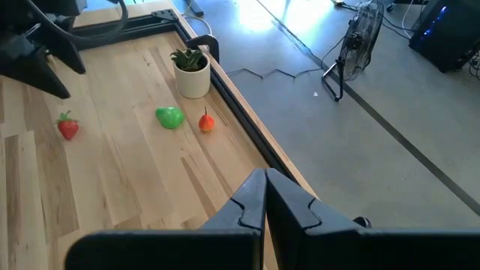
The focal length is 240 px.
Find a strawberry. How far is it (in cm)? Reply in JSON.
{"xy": [67, 124], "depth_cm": 43.9}
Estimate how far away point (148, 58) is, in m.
0.61
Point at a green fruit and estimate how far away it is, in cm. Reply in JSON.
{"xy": [170, 116], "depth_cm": 48.5}
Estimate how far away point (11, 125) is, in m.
0.46
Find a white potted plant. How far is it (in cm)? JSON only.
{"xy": [190, 60], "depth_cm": 50.0}
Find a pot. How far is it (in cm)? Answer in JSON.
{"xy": [192, 81], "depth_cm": 50.3}
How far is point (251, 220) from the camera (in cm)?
6.1
